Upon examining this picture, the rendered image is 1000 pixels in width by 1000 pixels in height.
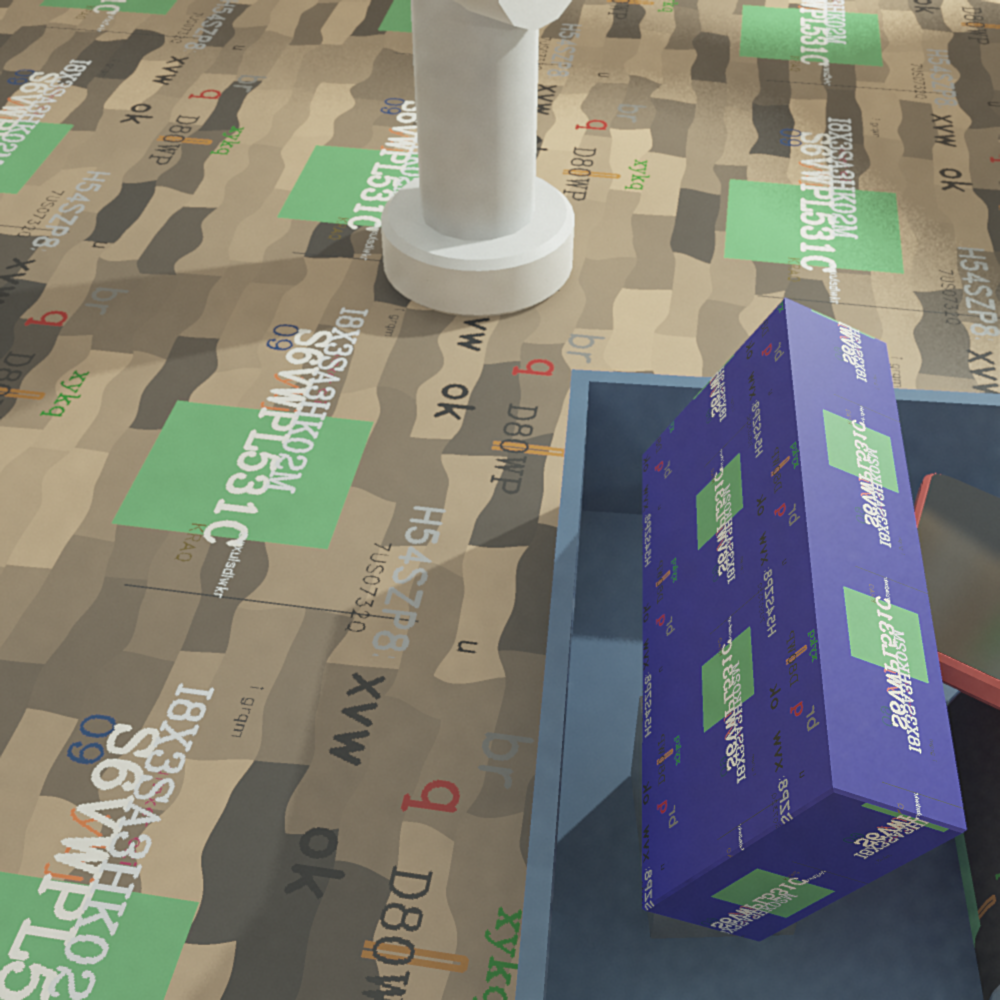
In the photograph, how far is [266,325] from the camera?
0.691 meters

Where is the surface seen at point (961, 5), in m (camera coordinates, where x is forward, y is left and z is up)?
(0.984, -0.341, 0.365)

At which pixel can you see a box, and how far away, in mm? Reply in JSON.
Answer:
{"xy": [787, 639], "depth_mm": 354}

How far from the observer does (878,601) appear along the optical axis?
1.181 ft

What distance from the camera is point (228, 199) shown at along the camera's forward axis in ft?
2.566

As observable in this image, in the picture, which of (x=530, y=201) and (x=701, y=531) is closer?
(x=701, y=531)

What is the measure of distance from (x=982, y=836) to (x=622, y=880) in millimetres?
118

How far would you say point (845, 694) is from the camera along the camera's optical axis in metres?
0.334

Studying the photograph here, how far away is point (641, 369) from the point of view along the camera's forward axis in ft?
2.178

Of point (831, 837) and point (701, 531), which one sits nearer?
point (831, 837)

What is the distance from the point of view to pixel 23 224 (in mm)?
762

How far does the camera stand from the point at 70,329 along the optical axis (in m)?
0.688

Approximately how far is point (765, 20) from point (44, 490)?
64.0 centimetres

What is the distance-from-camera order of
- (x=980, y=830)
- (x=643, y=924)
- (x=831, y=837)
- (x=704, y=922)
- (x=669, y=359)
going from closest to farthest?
1. (x=831, y=837)
2. (x=704, y=922)
3. (x=980, y=830)
4. (x=643, y=924)
5. (x=669, y=359)

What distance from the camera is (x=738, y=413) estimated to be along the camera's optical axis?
0.426m

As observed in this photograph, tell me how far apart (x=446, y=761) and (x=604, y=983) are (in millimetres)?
103

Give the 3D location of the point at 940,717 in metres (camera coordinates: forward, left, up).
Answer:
(0.345, -0.114, -0.056)

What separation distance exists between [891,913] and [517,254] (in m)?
0.371
